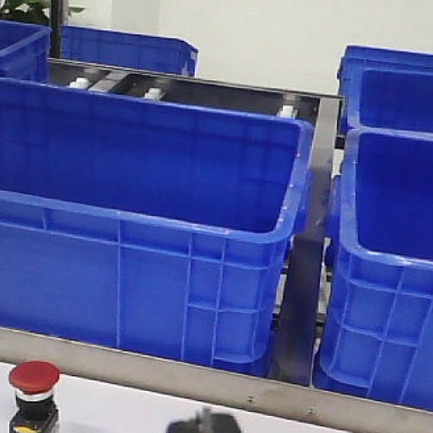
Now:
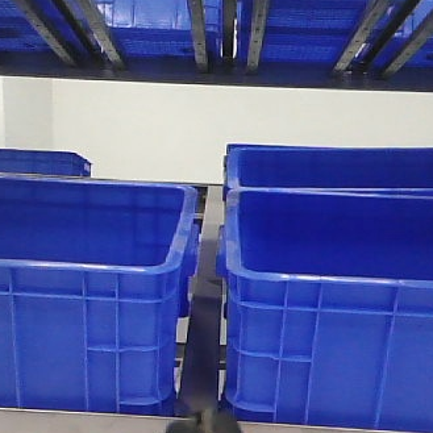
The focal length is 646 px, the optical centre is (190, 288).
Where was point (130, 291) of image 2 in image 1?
[236, 255]
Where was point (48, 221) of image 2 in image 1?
[155, 146]
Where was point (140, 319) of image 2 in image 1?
[243, 282]
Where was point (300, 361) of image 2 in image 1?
[405, 344]
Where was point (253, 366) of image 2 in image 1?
[353, 341]
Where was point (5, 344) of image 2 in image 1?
[109, 289]
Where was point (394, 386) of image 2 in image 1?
out of view
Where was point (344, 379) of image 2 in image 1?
out of view
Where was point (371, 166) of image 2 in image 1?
out of view
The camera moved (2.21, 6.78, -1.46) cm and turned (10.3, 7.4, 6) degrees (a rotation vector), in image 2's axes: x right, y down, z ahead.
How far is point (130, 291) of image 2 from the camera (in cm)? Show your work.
Same point in image 1: (236, 255)
Lens distortion: small
Corrected for the turn = (236, 255) rotated by (-10.3, -7.4, -6) degrees = (155, 371)
Shift in y = 371 - 291 = 80 px
Pixels from centre = 371 - 288 = 83 px
Depth = (focal length × move down - pixels from centre × move ahead) / shift = (646 × 6.78 - 83 × (-1.46)) / 80 = (4379.88 - (-121.18)) / 80 = 4501.06 / 80 = 56.3 cm
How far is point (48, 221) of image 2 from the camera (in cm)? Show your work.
Same point in image 1: (155, 146)
Lens distortion: small
Corrected for the turn = (155, 146) rotated by (-10.3, -7.4, -6) degrees = (63, 272)
Shift in y = 272 - 221 = 51 px
Pixels from centre = 272 - 288 = -16 px
Depth = (focal length × move down - pixels from centre × move ahead) / shift = (646 × 6.78 - (-16) × (-1.46)) / 51 = (4379.88 - 23.36) / 51 = 4356.52 / 51 = 85.4 cm
